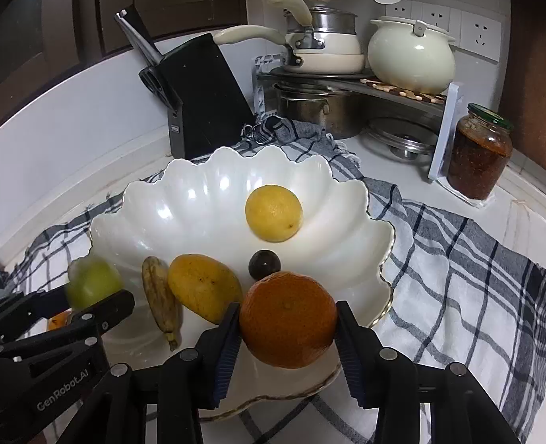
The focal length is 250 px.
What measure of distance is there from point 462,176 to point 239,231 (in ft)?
1.150

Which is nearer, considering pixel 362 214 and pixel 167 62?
pixel 362 214

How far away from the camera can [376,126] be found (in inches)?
15.78

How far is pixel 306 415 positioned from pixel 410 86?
0.451 meters

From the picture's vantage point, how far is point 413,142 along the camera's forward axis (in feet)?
1.101

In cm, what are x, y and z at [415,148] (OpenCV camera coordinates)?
(22.9, -12.6, 33.9)

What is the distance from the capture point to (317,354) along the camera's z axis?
0.091 m

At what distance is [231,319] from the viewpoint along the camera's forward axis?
0.098 m

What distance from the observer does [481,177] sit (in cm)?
27.3

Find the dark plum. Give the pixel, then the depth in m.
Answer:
(265,265), 0.210 m

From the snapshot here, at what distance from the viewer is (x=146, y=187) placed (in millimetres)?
268

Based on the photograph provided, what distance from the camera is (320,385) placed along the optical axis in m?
0.096

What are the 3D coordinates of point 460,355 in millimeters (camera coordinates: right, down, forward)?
(164, 113, 144)

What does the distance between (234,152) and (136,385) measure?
0.280 metres

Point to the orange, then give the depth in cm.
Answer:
(288, 318), 9.1 cm

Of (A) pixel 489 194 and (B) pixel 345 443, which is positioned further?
(A) pixel 489 194

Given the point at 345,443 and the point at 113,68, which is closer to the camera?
the point at 345,443

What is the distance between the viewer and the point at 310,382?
0.102m

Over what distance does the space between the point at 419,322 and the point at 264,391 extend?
0.154m
